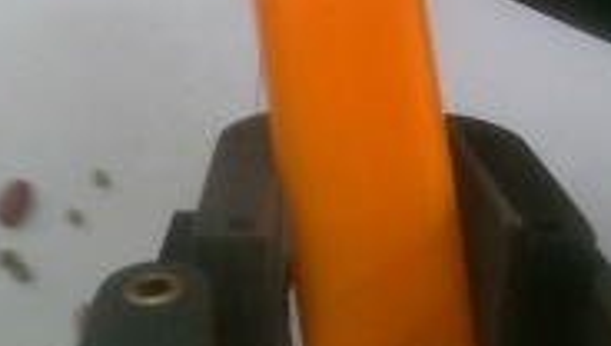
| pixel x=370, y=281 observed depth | 8.4 cm. |
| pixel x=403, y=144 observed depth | 8.2 cm. |
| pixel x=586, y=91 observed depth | 34.4 cm. |
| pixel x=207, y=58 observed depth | 28.1 cm. |
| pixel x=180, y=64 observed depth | 27.2 cm. |
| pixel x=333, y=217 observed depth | 8.3 cm. |
